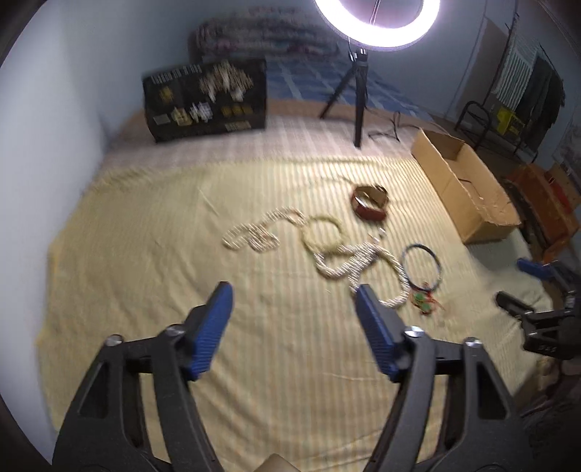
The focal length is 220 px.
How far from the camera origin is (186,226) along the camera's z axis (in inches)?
10.36

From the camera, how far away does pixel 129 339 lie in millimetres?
172

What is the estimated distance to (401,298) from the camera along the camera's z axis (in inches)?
9.26

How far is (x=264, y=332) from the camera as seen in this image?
20.5 centimetres

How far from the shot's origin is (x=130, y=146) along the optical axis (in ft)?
1.175

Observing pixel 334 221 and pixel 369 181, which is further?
pixel 369 181

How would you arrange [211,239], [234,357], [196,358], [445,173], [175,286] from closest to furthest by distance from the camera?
[196,358], [234,357], [175,286], [211,239], [445,173]

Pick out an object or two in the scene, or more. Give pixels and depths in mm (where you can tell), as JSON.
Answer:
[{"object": "black tripod", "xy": [358, 90], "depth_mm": 364}, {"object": "glaring white ring light", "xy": [376, 29]}, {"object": "light-blue wall", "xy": [54, 127]}]

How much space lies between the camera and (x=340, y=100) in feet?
1.994

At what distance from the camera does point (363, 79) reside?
1.141 feet

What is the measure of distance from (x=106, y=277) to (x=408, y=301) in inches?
14.84

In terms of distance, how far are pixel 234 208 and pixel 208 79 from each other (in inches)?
10.04

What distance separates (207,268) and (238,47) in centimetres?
106.3

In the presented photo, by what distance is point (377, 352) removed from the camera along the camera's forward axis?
7.5cm

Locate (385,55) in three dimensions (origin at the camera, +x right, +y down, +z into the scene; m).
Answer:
(0.725, -1.349, 1.223)

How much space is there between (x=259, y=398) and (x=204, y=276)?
0.467 feet

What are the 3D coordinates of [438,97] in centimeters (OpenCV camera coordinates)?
(137.7, -123.8, 148.8)

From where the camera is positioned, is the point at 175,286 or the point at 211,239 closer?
the point at 175,286
